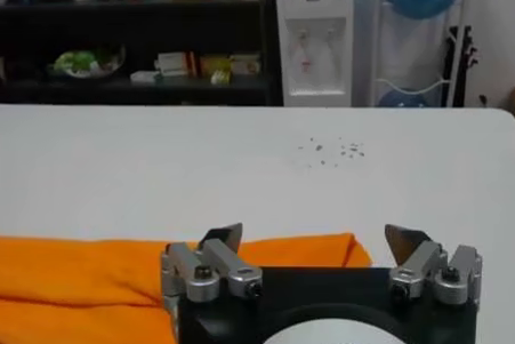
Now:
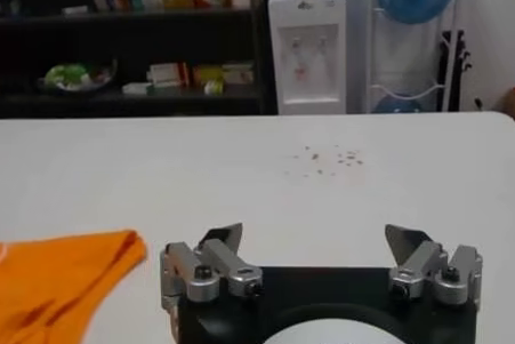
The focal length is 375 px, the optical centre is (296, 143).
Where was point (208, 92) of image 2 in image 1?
[215, 81]
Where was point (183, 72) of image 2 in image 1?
[190, 61]
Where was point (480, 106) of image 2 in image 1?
[484, 103]
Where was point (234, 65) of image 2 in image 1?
[241, 56]
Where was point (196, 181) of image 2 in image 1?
[204, 168]
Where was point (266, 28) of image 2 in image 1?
[274, 19]
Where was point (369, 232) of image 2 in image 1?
[369, 221]
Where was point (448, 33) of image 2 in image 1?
[455, 29]
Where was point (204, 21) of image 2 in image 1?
[213, 11]
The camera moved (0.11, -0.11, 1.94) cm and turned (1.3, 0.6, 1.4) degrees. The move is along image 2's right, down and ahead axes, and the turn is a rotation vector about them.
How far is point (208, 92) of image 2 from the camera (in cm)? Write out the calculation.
Match in image 1: (215, 81)
Lens distortion: small
Without the rotation = (215, 81) rotated by (-1.3, -0.6, -1.4) degrees = (210, 92)
Parallax in x = 210 - 208 = 2 px, too small to triangulate
Depth ~ 173.2 cm
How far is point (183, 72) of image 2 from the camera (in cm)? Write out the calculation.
Match in image 1: (190, 61)
Lens distortion: small
Without the rotation = (190, 61) rotated by (-1.3, -0.6, -1.4) degrees = (184, 72)
Parallax in x = 184 - 183 = 1 px, too small to triangulate
Depth ~ 188.0 cm
